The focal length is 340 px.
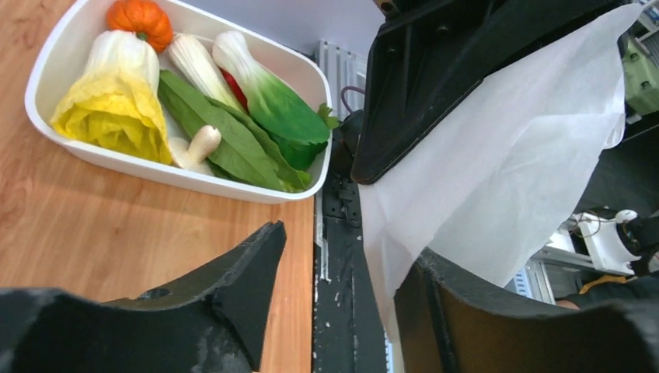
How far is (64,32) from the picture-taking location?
394 millimetres

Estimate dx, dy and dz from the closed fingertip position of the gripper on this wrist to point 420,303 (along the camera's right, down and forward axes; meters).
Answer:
(0.026, 0.015, -0.053)

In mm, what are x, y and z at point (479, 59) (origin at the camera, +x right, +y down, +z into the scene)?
(57, -52, 133)

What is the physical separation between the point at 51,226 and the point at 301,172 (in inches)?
11.85

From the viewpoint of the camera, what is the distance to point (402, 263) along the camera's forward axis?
0.378 feet

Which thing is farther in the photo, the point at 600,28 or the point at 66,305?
the point at 600,28

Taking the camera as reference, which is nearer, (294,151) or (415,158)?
(415,158)

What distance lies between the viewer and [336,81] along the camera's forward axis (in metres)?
0.707

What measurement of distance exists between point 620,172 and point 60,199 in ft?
15.585

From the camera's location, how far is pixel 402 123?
15.1 centimetres

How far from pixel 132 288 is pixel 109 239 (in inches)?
2.57

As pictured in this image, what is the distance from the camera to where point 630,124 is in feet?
11.372

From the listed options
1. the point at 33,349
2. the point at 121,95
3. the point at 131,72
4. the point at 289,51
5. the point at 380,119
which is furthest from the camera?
the point at 289,51

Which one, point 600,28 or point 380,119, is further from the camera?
point 380,119

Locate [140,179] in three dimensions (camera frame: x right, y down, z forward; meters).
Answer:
(-0.257, -0.013, 0.439)

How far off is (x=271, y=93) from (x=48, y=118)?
0.849 feet

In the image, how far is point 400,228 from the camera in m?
0.121

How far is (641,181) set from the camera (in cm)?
383.1

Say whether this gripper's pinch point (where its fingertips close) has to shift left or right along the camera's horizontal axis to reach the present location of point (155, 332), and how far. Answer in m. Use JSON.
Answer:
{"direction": "left", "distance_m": 0.025}

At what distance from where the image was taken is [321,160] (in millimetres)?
504

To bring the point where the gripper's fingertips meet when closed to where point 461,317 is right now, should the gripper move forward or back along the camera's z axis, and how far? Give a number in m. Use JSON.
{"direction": "back", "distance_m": 0.083}

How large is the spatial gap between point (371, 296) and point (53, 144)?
47.6 centimetres

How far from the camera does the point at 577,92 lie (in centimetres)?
12.4

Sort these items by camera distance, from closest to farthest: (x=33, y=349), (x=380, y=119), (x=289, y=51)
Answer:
(x=33, y=349) → (x=380, y=119) → (x=289, y=51)

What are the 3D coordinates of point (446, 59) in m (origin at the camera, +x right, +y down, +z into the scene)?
(0.050, -0.059, 0.152)

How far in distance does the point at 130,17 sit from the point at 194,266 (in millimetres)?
343

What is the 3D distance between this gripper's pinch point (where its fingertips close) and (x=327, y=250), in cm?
38.7
